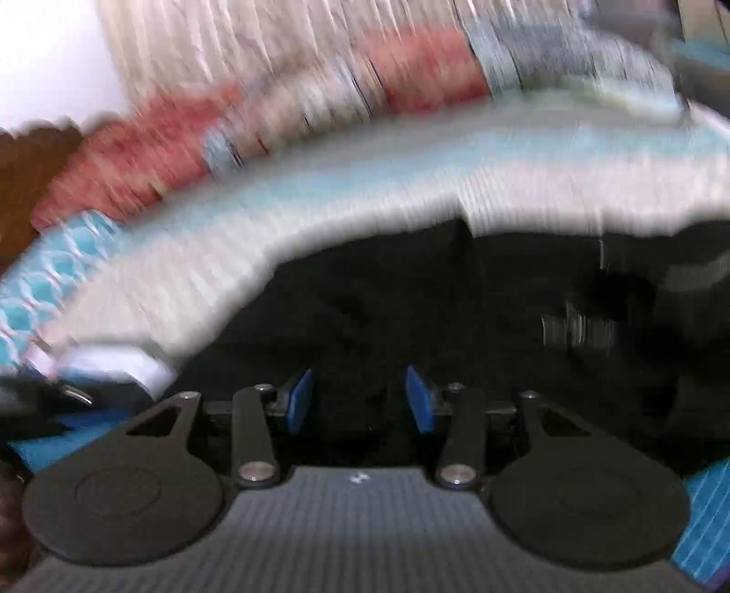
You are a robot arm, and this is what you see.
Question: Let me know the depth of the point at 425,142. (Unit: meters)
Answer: 0.476 meters.

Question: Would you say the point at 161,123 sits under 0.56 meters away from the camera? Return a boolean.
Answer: False

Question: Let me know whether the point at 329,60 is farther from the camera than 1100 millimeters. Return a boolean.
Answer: False

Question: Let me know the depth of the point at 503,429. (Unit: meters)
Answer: 0.081 meters.

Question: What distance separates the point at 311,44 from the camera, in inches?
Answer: 40.7 inches.

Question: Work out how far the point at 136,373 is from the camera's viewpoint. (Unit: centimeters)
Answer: 25.6 centimeters.

